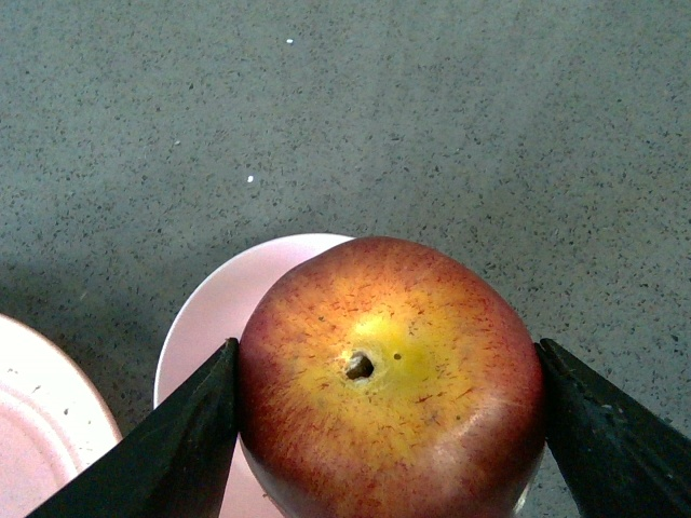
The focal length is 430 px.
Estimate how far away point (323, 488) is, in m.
0.076
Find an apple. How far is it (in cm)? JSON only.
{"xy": [390, 378], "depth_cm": 8.1}
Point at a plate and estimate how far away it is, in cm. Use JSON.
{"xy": [58, 426], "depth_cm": 17.6}
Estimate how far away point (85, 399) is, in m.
0.167
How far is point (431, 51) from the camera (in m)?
0.294
